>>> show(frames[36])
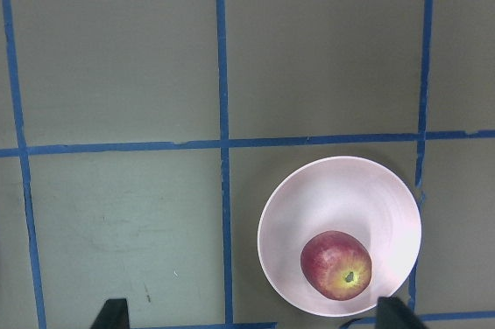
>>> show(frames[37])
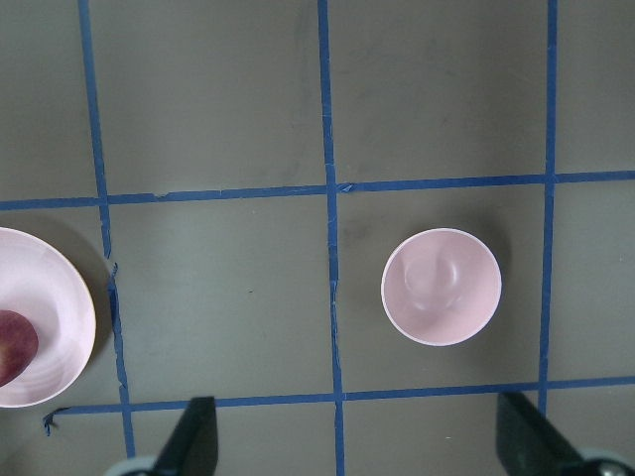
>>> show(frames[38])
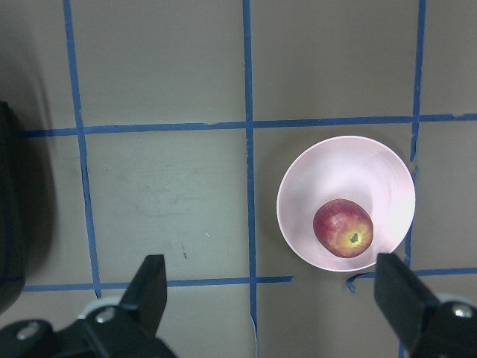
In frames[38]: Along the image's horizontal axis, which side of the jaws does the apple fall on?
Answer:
Right.
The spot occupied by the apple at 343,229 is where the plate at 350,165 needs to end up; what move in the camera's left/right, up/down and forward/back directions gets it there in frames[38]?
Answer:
Left by 2.6 centimeters, down by 8.5 centimeters and back by 5.4 centimeters.
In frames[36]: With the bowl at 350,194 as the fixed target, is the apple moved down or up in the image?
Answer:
Up.
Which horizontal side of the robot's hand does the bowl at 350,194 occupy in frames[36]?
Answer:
Right.
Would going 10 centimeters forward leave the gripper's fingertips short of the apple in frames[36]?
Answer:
Yes.
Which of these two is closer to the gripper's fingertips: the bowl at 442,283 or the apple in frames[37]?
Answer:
The bowl.
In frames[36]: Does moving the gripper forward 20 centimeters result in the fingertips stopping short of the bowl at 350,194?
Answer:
Yes.
